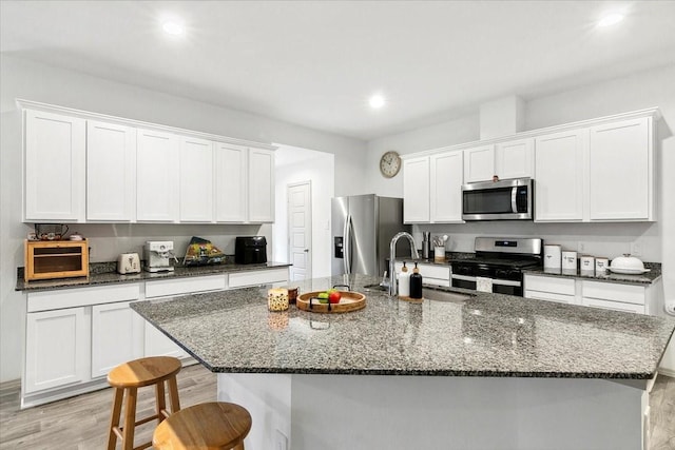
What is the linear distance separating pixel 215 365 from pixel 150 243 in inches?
108

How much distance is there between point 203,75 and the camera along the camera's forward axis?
3.33 m

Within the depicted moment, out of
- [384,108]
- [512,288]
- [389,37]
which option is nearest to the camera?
[389,37]

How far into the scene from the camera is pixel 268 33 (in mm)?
2623

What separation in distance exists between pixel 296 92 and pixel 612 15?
2.68 m

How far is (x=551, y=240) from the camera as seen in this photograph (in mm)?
3805

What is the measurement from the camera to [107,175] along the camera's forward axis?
312 centimetres

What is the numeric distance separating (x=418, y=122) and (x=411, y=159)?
0.56 m

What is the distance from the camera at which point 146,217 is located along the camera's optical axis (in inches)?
132

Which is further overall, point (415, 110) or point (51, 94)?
point (415, 110)

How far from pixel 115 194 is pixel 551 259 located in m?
4.25

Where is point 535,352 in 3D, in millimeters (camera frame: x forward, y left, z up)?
(1171, -659, -425)

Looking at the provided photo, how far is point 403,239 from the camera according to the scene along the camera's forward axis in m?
5.12

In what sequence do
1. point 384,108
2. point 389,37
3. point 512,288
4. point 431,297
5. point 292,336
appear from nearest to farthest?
point 292,336 < point 431,297 < point 389,37 < point 512,288 < point 384,108

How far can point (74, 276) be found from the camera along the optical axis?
9.57ft

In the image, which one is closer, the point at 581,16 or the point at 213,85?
the point at 581,16

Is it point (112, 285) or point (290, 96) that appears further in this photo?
point (290, 96)

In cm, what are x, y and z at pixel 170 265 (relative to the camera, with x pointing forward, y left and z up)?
(368, 175, -42)

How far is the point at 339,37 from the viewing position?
268cm

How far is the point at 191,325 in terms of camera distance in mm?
1515

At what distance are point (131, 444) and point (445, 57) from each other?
11.1ft

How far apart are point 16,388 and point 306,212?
163 inches

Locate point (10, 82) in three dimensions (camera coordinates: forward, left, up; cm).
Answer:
(295, 275, 119)
